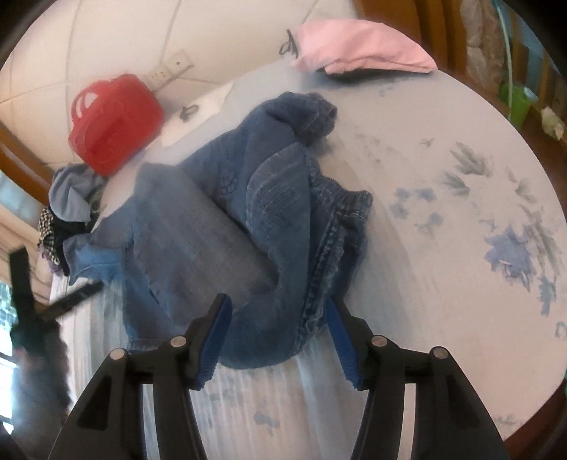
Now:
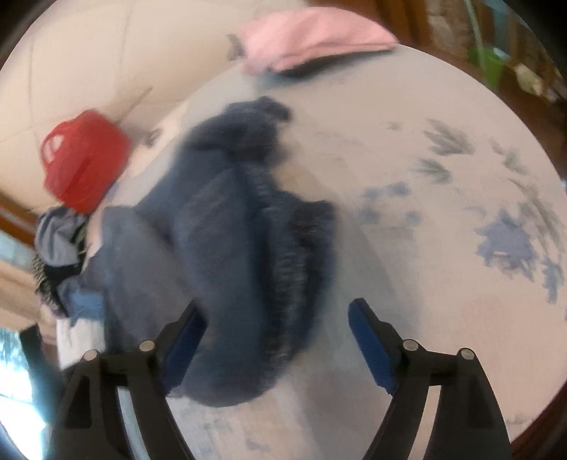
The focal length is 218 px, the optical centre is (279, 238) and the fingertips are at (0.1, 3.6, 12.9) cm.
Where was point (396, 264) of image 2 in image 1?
[417, 255]
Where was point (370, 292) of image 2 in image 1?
[394, 275]
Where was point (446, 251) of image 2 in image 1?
[459, 251]
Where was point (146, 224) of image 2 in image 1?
[192, 183]
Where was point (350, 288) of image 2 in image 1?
[378, 269]
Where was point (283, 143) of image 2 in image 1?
[328, 137]
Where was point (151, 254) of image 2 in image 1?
[195, 211]
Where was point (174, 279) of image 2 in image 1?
[217, 239]
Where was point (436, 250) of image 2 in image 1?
[452, 249]
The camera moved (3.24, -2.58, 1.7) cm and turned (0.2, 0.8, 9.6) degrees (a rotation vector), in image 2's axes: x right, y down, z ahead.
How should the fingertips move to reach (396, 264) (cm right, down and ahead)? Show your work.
Match in image 1: (417, 255)
Lens distortion: too large to triangulate
Depth ~ 15.2 cm
Right of the camera ~ 9.2 cm
Down from the camera ~ 2.1 cm
From the fingertips = (right, down, depth) - fingertips = (9.2, 2.1, 15.2) - (0.1, 3.6, 12.9) = (9.1, -1.5, 2.3) cm
Between the fingers? no
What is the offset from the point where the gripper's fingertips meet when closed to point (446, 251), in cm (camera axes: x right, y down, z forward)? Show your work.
Match in image 1: (459, 251)
Lens distortion: too large to triangulate
Depth ~ 13.6 cm
Right of the camera ~ 13.4 cm
Down from the camera ~ 1.1 cm
From the fingertips = (right, down, depth) - fingertips = (13.4, 1.1, 13.6) - (0.1, 3.6, 12.9) = (13.3, -2.5, 0.7) cm
Between the fingers? no
